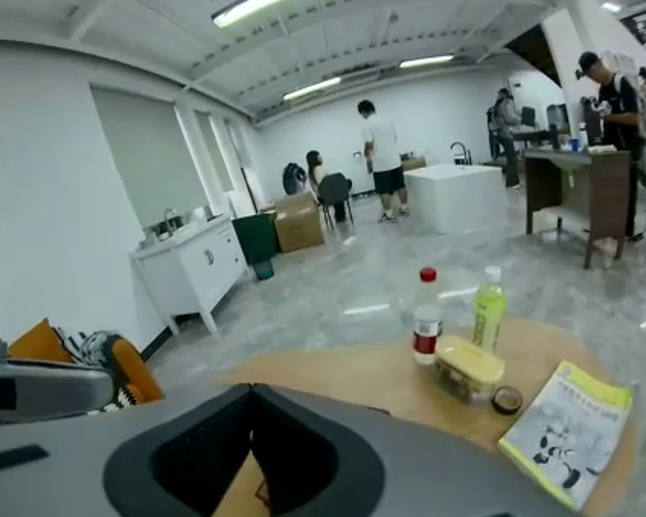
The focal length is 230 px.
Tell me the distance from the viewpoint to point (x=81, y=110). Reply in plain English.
0.99 meters, roughly.
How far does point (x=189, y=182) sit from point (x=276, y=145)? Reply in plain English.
Roughly 3.18 meters in a straight line.
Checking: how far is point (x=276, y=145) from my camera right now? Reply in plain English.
Looks like 5.17 meters.
